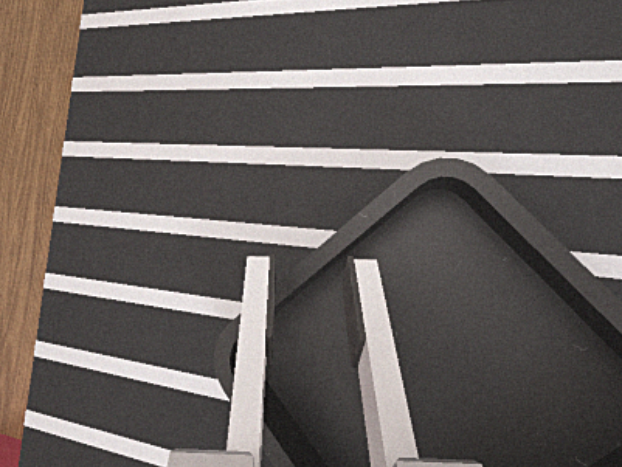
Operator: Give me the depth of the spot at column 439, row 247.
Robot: 0.161 meters.
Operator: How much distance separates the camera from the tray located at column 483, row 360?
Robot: 0.155 meters.
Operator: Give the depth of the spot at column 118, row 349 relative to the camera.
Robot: 0.187 meters.
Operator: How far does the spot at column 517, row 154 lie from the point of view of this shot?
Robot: 0.161 meters.
